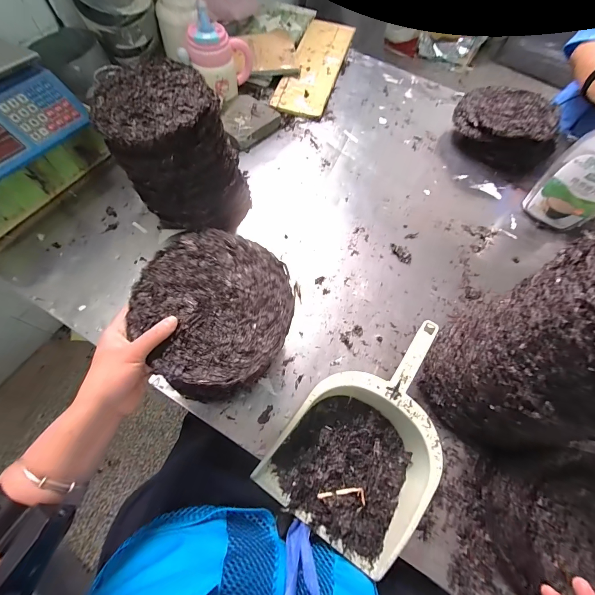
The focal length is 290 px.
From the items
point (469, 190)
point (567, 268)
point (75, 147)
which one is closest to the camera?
point (567, 268)

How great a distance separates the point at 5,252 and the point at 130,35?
60.3cm

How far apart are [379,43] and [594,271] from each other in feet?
6.83

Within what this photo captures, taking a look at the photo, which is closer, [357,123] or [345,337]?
[345,337]

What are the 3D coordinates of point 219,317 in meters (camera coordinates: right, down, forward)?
(-0.097, 0.025, 0.360)

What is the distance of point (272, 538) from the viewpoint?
1.315 ft

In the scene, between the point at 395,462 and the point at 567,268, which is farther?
the point at 395,462

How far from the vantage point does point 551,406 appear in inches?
12.99

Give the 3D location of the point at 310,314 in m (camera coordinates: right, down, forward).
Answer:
(0.027, 0.033, 0.578)

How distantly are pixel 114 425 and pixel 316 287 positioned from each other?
1.334ft

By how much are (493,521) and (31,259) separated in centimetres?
94.1

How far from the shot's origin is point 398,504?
1.435ft

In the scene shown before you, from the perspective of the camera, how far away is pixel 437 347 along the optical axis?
1.672ft

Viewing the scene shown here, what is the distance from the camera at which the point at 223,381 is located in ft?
1.07

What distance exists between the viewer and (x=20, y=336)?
1.06 m

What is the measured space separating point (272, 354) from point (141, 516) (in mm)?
367

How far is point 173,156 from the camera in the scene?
0.49 meters

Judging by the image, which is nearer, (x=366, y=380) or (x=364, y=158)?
(x=366, y=380)

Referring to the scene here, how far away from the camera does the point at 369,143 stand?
0.79 meters

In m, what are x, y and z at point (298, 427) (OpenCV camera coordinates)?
(0.002, 0.215, 0.481)

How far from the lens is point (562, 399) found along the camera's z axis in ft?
1.03

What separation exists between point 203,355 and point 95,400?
11.2 cm

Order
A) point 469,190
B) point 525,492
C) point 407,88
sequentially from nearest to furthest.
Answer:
point 525,492 < point 469,190 < point 407,88
